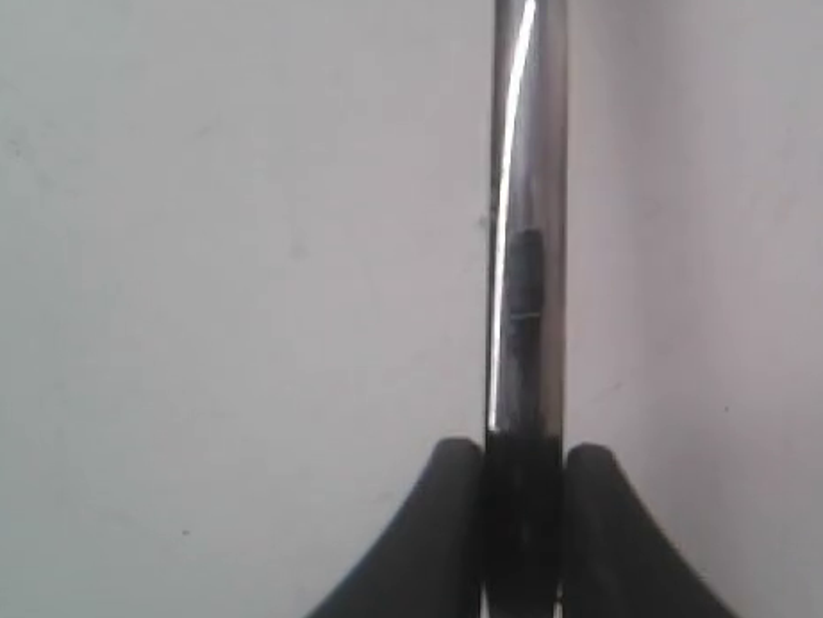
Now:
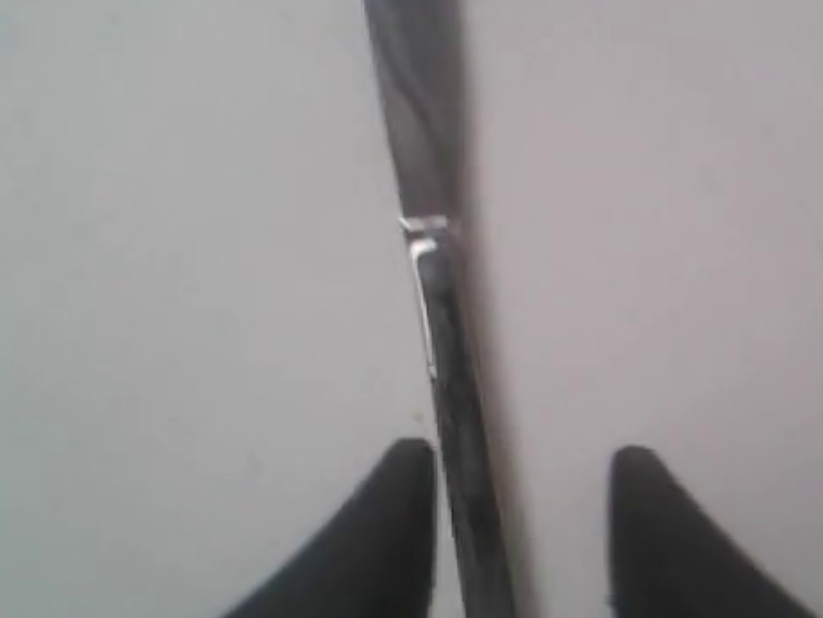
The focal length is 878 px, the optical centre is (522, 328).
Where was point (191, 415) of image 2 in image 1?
[237, 181]
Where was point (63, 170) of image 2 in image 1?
out of view
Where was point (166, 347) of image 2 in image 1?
[214, 101]
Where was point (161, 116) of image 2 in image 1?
out of view
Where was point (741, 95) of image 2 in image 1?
out of view
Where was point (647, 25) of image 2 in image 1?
out of view
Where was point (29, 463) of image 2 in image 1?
[60, 210]
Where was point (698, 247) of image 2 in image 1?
out of view
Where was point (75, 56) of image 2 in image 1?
out of view
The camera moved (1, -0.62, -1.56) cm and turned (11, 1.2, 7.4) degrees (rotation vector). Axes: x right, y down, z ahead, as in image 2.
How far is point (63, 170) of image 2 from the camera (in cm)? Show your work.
Match in image 1: out of view, so can't triangulate
Depth by eye ≈ 18.4 cm
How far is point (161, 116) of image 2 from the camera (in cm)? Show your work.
Match in image 1: out of view, so can't triangulate
Depth by eye ≈ 18.4 cm
